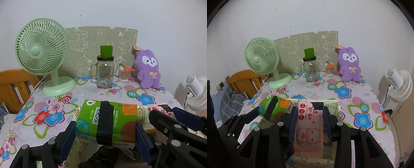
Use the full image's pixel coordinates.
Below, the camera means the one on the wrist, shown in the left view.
What is the Euclidean distance between the green tissue pack at 106,123 and point 150,44?

Around 55.9 centimeters

Find how much deeper point 58,19 is than the green tissue pack at 106,123 in this image.

Around 28.9 centimeters

Camera-to-point 182,116 range?

Around 9.5 centimeters

In the actual world, point 159,56 is how far from point 182,116?

Around 55.3 centimeters

Tell me the distance from the camera to point 31,106.

Around 32.4 centimeters

camera to point 157,96 longer than camera to point 159,56? Reply YES or NO.

NO

Give the depth of point 150,44 relative to the camera.

Around 50.4 centimeters

